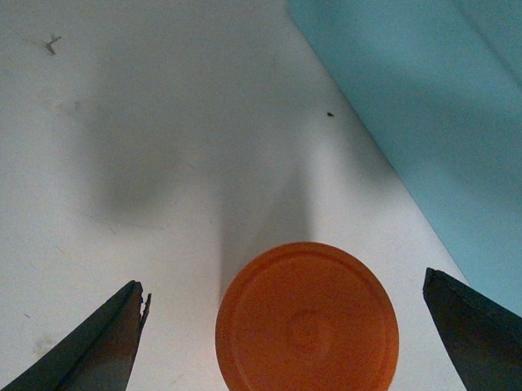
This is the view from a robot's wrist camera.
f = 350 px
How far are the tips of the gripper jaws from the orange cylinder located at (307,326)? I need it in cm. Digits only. 1.9
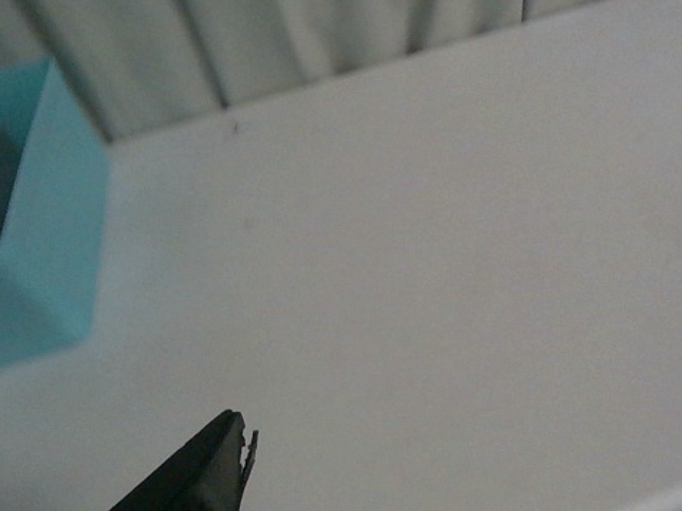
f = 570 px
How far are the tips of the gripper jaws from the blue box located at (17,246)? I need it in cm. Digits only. 34.2
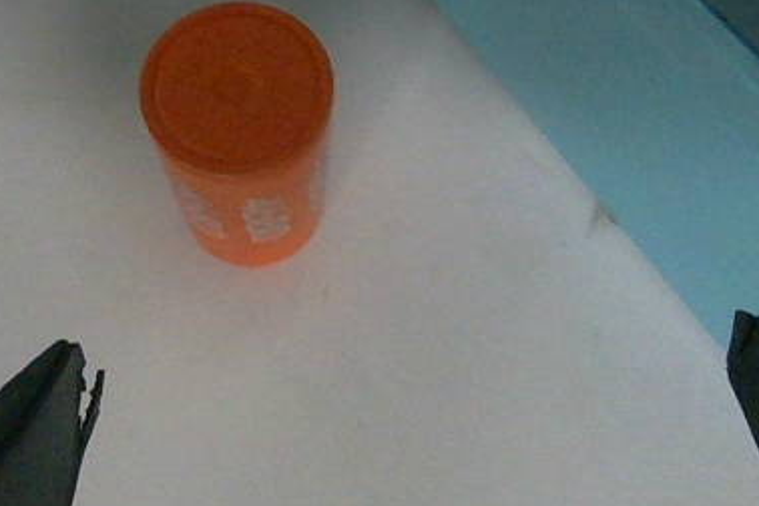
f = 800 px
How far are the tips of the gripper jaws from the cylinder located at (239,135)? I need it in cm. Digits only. 9.0
